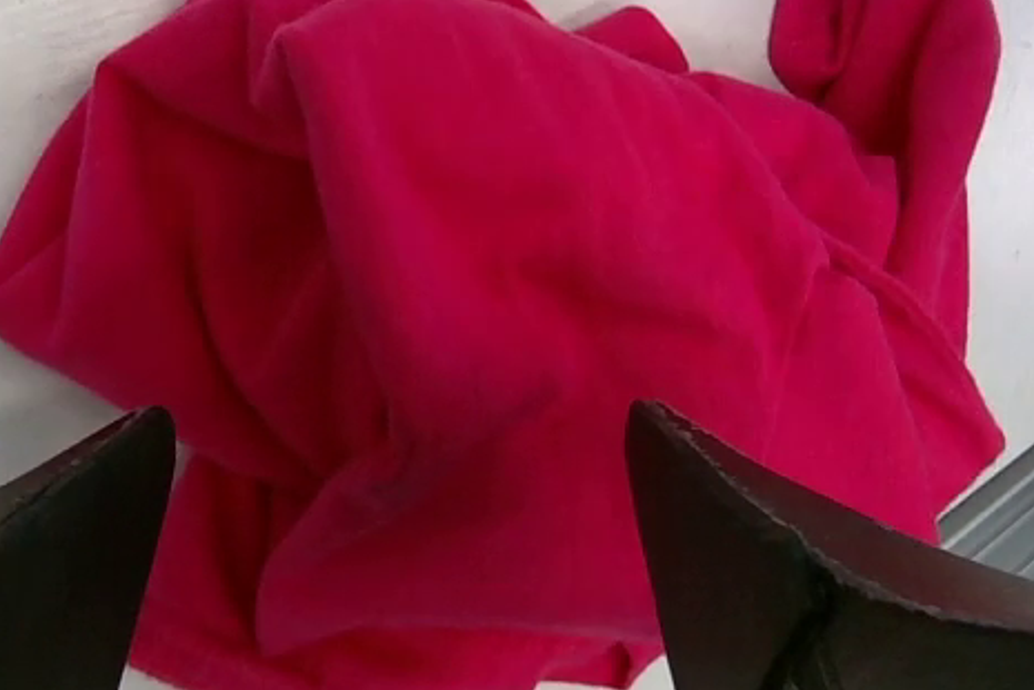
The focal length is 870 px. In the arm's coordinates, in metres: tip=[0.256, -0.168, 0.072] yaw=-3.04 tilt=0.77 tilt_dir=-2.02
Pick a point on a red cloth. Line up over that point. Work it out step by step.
Red cloth: at (372, 219)
Going straight down, the gripper lands at: (400, 413)
Gap right in the picture: about -0.007 m
Gap up in the picture: about 0.035 m
Picture right, in the arm's axes = (cos(yaw), sin(yaw)) = (cos(-3.04), sin(-3.04)) = (-0.995, -0.101)
Picture up, in the arm's axes = (-sin(yaw), cos(yaw)) = (0.101, -0.995)
Move = gap right * picture right + gap up * picture up = -0.007 * (-0.995, -0.101) + 0.035 * (0.101, -0.995) = (0.011, -0.034) m
Target = tip + move = (0.256, -0.168) + (0.011, -0.034) = (0.267, -0.202) m
Length of the move = sqrt(0.011^2 + (-0.034)^2) = 0.036 m
Lined up before moving (within 0.02 m)? 0.036 >= 0.02, so no
